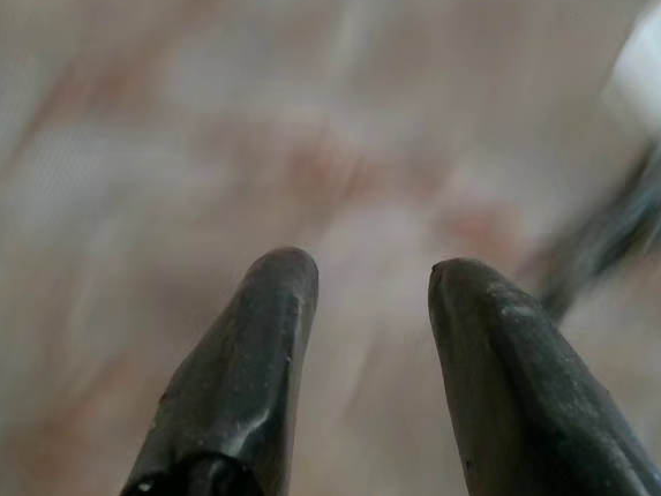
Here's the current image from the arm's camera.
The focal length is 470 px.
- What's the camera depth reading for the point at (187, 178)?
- The estimated depth of the point at (187, 178) from the camera is 13.2 centimetres.
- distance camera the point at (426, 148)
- From the viewpoint of this photo, the point at (426, 148) is 14.2 centimetres away.
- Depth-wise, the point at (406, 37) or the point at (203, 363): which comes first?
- In the comparison between the point at (406, 37) and the point at (203, 363), the closer to the camera is the point at (203, 363).
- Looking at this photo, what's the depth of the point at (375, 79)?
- Relative to the camera, the point at (375, 79) sits at a depth of 13.2 centimetres.
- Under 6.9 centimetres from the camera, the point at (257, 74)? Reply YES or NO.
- NO.
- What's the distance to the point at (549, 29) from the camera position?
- The point at (549, 29) lies at roughly 13.3 centimetres from the camera.
